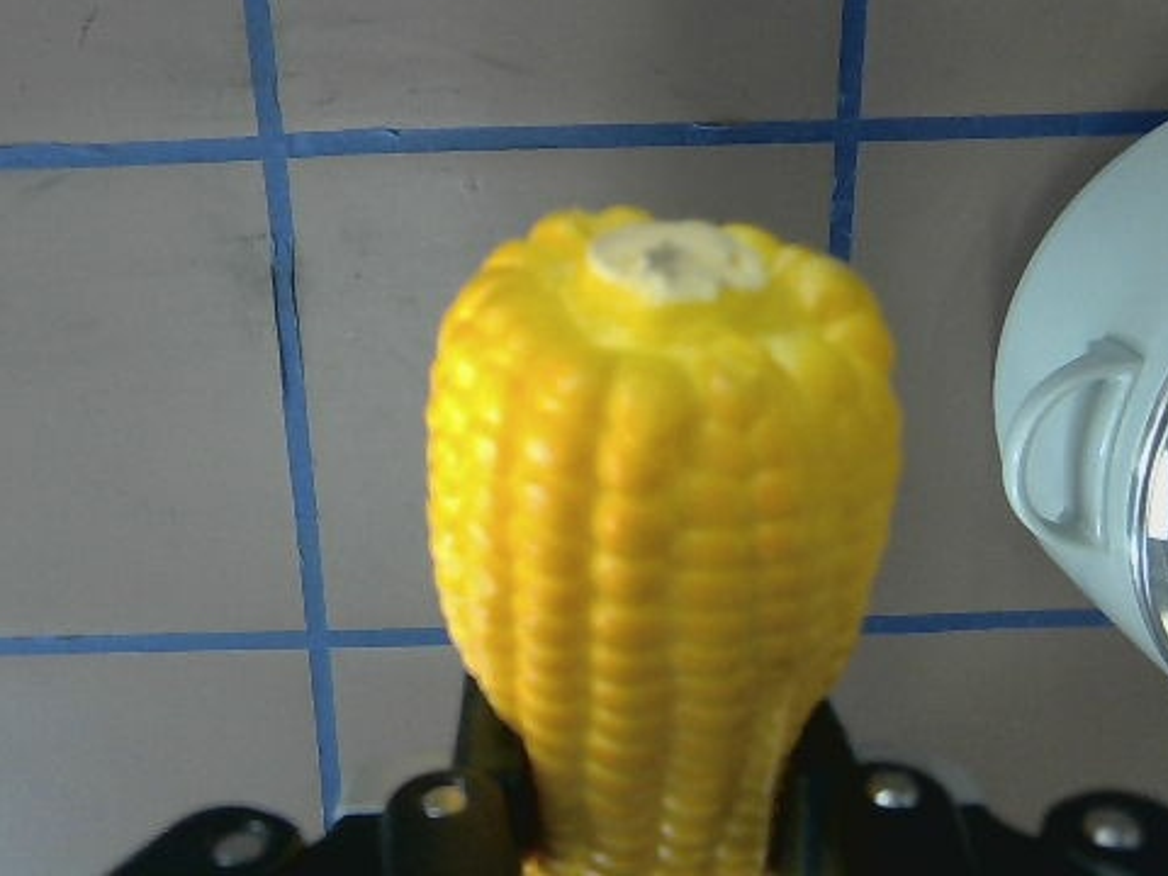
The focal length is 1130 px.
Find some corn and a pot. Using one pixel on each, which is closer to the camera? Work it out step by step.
Corn: pixel (665, 414), depth ≈ 10.5 cm
Pot: pixel (1157, 351), depth ≈ 37.3 cm
Depths: 10.5 < 37.3
Closer: corn
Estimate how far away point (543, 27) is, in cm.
45.7
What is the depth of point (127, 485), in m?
0.515
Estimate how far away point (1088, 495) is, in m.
0.396
